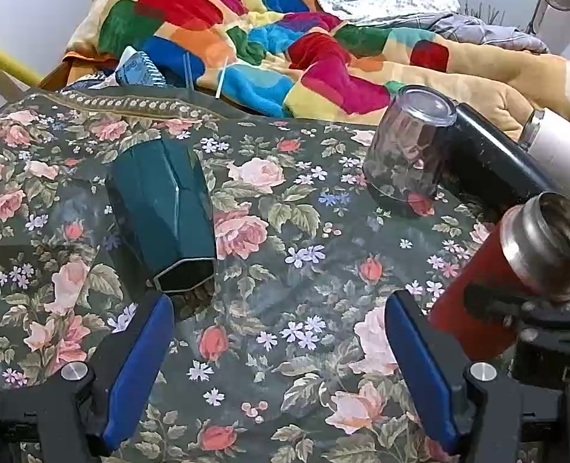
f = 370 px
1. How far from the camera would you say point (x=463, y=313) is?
around 0.190 meters
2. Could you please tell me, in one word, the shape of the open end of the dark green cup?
Hexagonal
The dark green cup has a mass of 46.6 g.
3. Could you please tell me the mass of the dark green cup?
The dark green cup has a mass of 46.6 g.
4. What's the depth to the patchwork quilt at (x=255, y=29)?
around 0.746 meters
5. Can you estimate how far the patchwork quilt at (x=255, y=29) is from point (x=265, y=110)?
around 0.323 meters
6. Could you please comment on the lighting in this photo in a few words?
Bright and fairly even
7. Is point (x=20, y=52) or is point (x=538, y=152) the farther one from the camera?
point (x=20, y=52)
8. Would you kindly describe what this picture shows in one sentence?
A robot gripper's two fingers reach over a dark floral cloth with a dark green cup, a clear container, a red container and other items on it, and a colorful patchwork fabric lies behind them.
